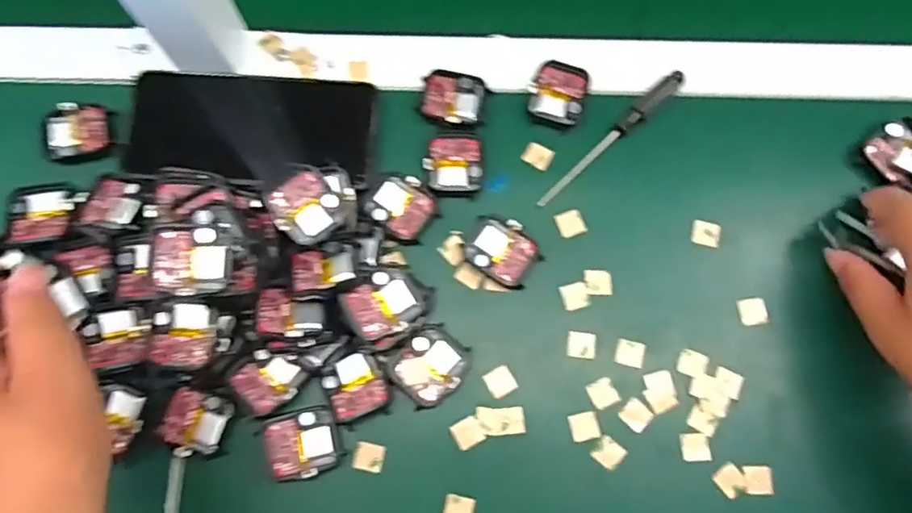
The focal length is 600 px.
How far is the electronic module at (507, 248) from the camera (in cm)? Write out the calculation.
Edge pixels: (477, 220), (538, 259)
True size ~ 4.6 cm
Apparent size = sqrt((538 - 477)**2 + (259 - 220)**2) = 72 px
Depth = focal length * true size / apparent size = 600 * 4.6 / 72 = 38.3 cm
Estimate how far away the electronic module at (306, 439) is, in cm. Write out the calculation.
Edge pixels: (265, 454), (338, 435)
True size ~ 4.4 cm
Apparent size = sqrt((338 - 265)**2 + (454 - 435)**2) = 75 px
Depth = focal length * true size / apparent size = 600 * 4.4 / 75 = 35.2 cm
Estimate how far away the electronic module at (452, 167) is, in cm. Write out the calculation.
Edge pixels: (453, 132), (453, 194)
True size ~ 4.1 cm
Apparent size = 194 - 132 = 62 px
Depth = focal length * true size / apparent size = 600 * 4.1 / 62 = 39.7 cm
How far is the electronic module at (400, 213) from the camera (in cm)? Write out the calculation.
Edge pixels: (378, 184), (425, 227)
True size ~ 4.2 cm
Apparent size = sqrt((425 - 378)**2 + (227 - 184)**2) = 64 px
Depth = focal length * true size / apparent size = 600 * 4.2 / 64 = 39.4 cm
